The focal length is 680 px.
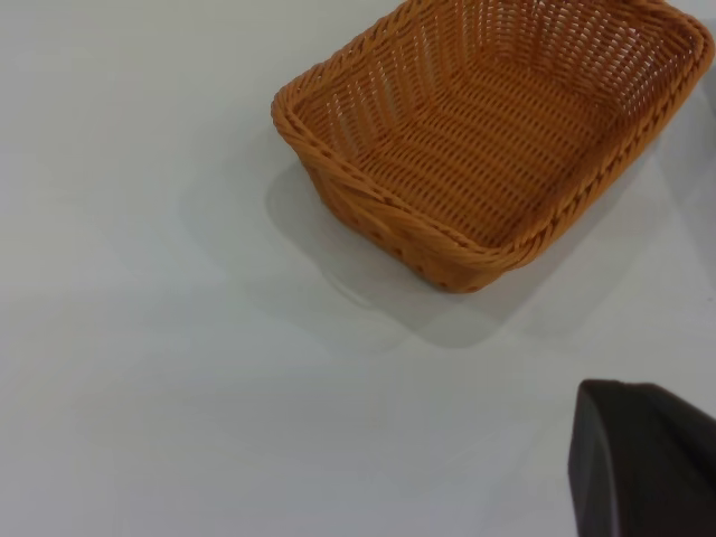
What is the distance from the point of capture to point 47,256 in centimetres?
49.2

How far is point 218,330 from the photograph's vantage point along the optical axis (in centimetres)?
46.7

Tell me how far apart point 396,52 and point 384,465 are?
30.7 centimetres

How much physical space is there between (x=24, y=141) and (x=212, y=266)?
7.54 inches

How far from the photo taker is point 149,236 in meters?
0.503

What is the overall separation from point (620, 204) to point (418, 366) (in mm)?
206

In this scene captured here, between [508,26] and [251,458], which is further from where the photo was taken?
[508,26]

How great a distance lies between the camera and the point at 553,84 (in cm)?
57.6

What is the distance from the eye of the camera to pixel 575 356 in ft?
1.512

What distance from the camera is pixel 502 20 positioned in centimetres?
58.4

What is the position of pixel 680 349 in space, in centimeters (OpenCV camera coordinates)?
(20.9, 4.8, 46.0)

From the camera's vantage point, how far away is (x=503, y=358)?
18.08 inches

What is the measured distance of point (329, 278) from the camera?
0.488 m

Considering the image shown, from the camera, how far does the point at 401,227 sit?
43.8cm

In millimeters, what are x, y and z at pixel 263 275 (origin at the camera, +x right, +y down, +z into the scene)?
(-73, -1, 489)

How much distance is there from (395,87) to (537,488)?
1.023ft

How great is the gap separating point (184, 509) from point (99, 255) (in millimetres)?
193

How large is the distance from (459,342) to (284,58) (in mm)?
295

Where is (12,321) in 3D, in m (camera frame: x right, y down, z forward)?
(-0.238, 0.030, 0.468)
